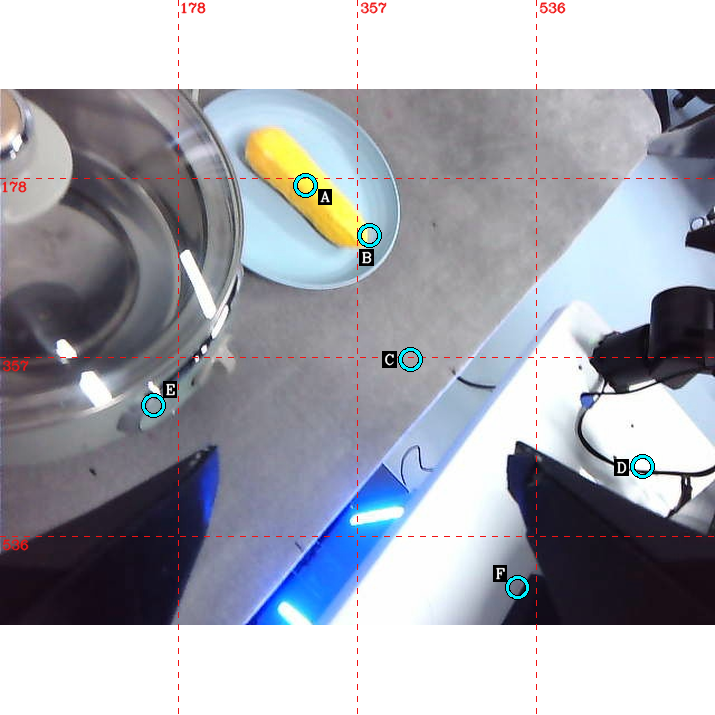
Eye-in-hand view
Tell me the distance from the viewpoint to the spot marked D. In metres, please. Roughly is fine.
0.56
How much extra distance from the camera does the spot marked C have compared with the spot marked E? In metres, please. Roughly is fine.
0.20
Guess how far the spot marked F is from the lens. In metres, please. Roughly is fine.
0.07
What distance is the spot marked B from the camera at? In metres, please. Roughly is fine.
0.48
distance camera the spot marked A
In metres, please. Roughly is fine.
0.44
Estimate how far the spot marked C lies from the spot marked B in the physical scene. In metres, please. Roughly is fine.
0.13
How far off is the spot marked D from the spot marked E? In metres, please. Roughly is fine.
0.51
